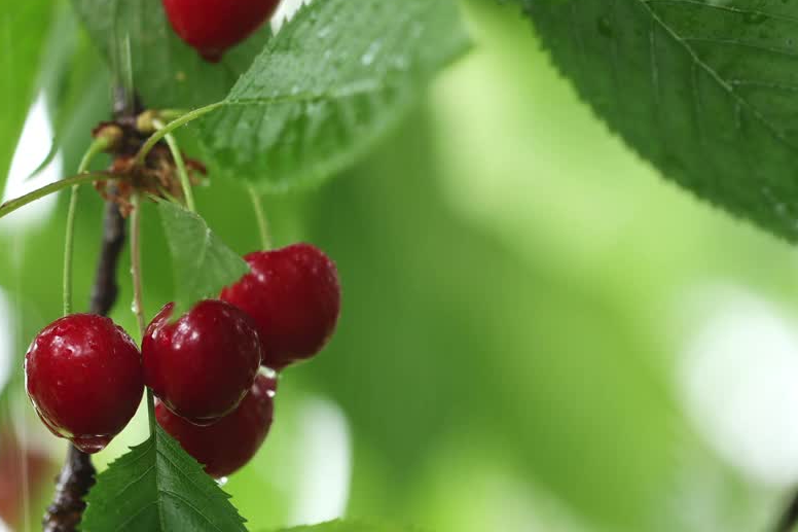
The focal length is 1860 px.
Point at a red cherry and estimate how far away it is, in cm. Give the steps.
Pixel: (84, 380)
Edge pixels: (72, 313), (98, 451)
Apparent span = sqrt((98 - 72)^2 + (451 - 313)^2) = 140 px
Actual span: about 2.1 cm
Depth = focal length * actual span / apparent span = 1860 * 2.1 / 140 = 27.9 cm
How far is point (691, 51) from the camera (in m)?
0.271
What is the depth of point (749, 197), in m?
0.260
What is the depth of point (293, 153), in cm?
23.3
